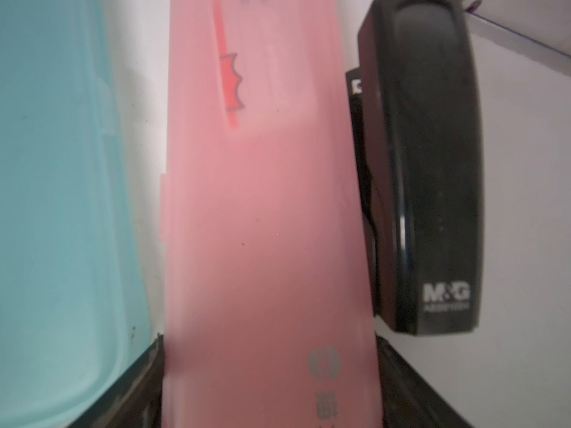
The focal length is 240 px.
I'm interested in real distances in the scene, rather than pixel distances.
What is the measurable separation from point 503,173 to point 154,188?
15.4 centimetres

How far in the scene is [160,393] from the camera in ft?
0.261

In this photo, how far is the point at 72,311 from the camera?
3.33 inches

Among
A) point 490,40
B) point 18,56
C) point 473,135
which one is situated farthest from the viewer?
point 490,40

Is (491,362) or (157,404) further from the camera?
(491,362)

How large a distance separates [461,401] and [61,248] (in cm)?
16.4

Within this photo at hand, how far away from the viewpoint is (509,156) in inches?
4.61

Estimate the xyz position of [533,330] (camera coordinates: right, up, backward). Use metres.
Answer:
(0.097, -0.043, -0.104)

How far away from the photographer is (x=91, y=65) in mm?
99

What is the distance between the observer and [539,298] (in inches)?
4.19

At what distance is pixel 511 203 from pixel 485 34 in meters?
0.083

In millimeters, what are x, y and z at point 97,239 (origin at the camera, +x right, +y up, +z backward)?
(-76, -9, -90)

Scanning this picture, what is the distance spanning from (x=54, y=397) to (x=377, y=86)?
0.152 meters

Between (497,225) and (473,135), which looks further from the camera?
(497,225)

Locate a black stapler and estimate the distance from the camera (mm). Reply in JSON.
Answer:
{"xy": [429, 186], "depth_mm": 69}

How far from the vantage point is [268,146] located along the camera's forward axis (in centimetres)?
9.1

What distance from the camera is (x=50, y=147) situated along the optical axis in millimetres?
91

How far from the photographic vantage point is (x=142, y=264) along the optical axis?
95mm
